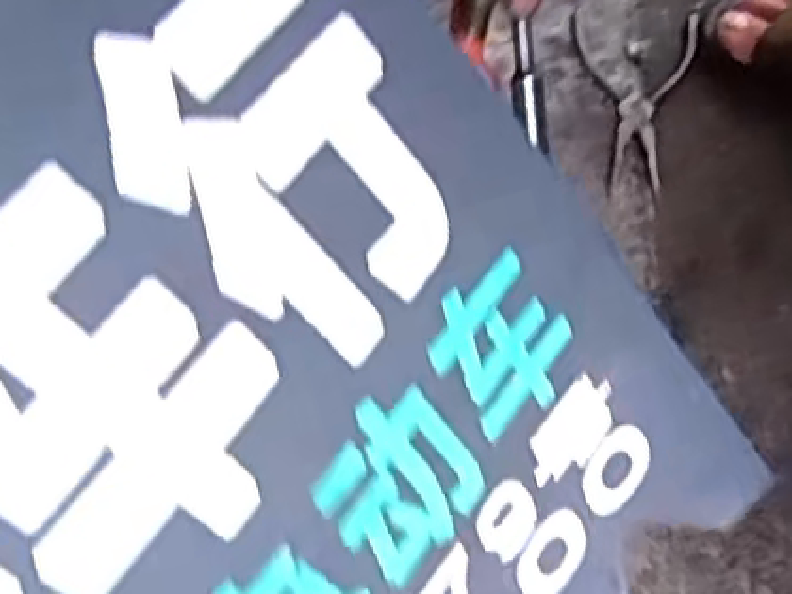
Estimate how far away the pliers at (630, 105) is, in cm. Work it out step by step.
Opposite edges: (699, 7), (610, 194)
Physical size across the line of sight ≈ 13.9 cm
Size in the image = √((699 − 610)² + (194 − 7)²) = 207 px
Focal length ≈ 1120 px
Depth = focal length × physical size ÷ size in the image = 1120 × 13.9 ÷ 207 = 75.2 cm
